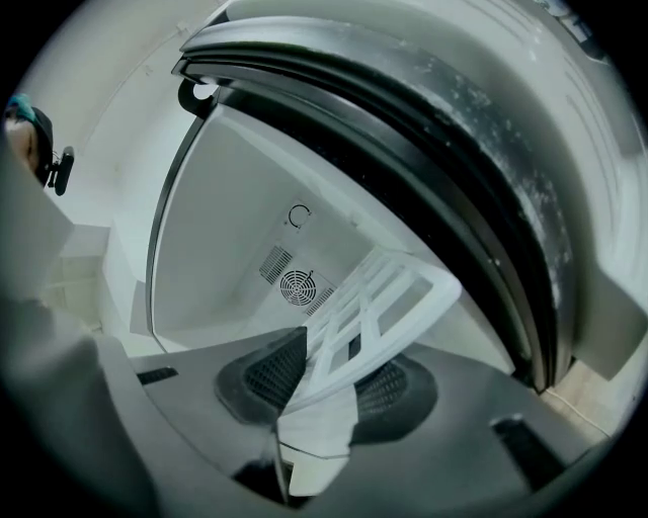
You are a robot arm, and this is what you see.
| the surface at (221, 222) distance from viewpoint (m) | 0.184 |
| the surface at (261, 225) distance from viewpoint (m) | 0.275 |
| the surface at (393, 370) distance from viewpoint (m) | 0.061 |
